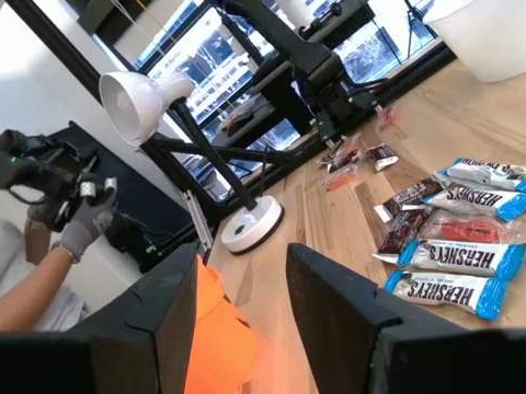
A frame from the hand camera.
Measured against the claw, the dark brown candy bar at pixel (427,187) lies right.
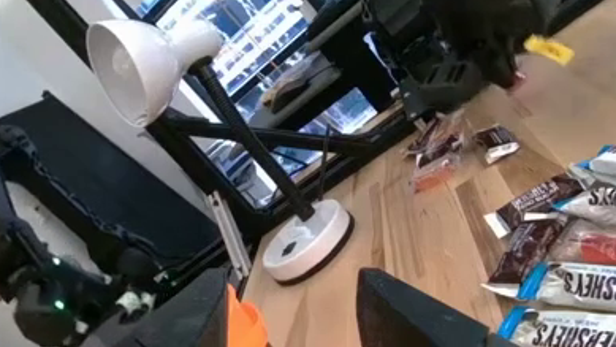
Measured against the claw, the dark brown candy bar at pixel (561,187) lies right.
